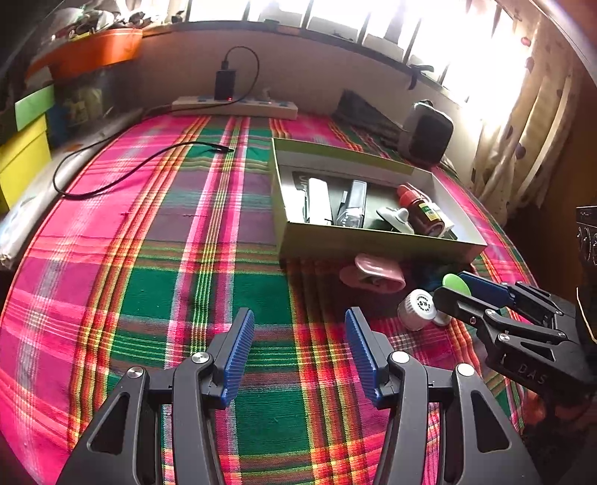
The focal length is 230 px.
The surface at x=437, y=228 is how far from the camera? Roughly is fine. Around 21 centimetres.
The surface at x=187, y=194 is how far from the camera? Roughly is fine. Around 19 centimetres.
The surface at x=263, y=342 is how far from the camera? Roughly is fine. Around 13 centimetres.
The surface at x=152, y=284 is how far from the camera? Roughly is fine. Around 13 centimetres.
